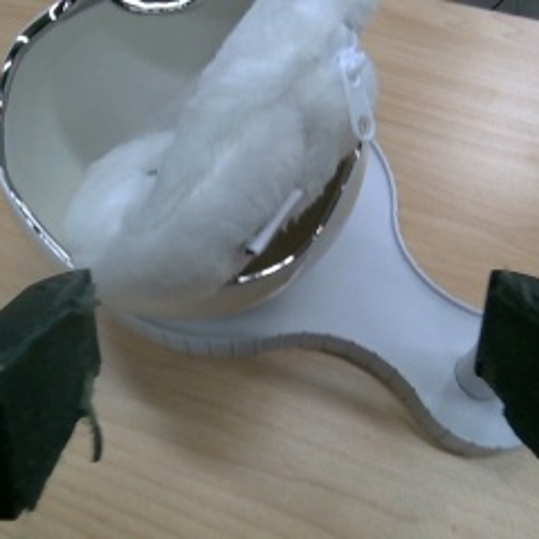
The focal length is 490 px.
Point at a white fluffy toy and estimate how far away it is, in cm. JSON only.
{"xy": [185, 192], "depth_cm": 11.7}
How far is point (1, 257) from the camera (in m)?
0.25
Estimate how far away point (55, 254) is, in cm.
15.6
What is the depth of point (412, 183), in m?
0.27
